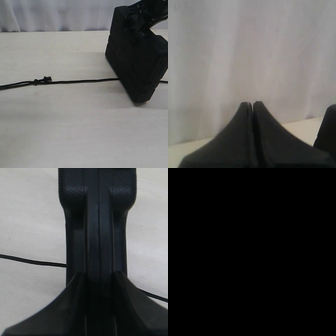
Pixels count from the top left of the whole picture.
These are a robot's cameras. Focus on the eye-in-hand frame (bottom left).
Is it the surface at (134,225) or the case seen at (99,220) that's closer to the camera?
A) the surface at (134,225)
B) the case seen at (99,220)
B) the case seen at (99,220)
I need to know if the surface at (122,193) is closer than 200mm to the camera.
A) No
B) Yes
B) Yes
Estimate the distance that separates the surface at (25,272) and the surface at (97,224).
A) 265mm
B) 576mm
A) 265mm
